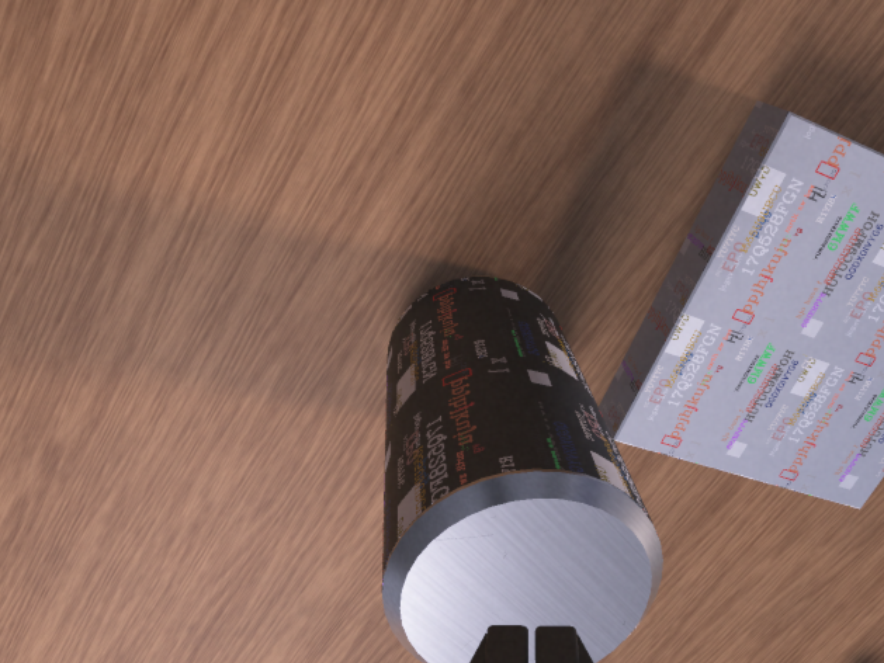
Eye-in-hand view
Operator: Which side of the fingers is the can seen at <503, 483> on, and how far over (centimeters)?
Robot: left: 0.6 centimeters
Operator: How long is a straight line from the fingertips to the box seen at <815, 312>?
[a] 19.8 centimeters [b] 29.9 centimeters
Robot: a
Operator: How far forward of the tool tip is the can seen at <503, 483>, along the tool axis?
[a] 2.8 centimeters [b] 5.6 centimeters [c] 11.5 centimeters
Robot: b
